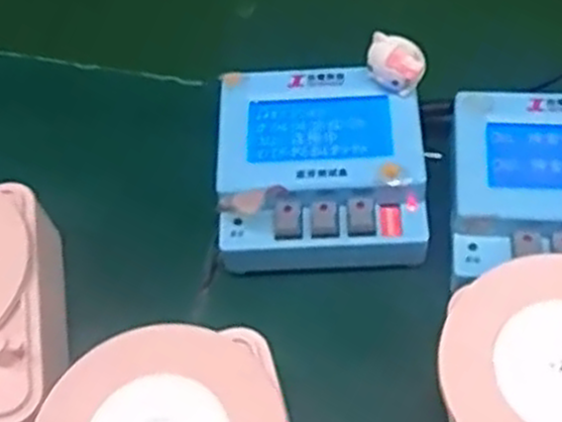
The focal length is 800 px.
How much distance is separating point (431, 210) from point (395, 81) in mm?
66

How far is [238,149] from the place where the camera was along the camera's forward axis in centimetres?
39.6

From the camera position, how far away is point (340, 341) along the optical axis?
0.400 m

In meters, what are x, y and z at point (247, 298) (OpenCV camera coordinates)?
(-0.017, 0.044, 0.404)

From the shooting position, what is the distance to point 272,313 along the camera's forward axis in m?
0.404

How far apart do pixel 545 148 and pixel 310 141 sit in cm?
11.5

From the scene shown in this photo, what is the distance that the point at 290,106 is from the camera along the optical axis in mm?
410

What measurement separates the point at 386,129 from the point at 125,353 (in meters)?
0.165

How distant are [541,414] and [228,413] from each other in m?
0.125

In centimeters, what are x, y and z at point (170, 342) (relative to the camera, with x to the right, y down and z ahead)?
(-4.7, 5.6, 34.0)

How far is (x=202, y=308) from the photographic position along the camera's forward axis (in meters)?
0.404

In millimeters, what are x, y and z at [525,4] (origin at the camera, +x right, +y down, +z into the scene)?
(192, -162, 619)

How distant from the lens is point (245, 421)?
0.321 m

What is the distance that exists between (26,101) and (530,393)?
37.6 centimetres

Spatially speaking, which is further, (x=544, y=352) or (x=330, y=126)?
(x=330, y=126)

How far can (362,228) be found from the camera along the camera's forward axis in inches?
15.03

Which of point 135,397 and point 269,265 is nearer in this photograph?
point 135,397

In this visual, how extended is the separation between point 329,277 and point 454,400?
0.354ft

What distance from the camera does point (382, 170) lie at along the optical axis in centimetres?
37.7

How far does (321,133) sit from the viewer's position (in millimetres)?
398

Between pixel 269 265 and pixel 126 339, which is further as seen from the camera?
pixel 269 265
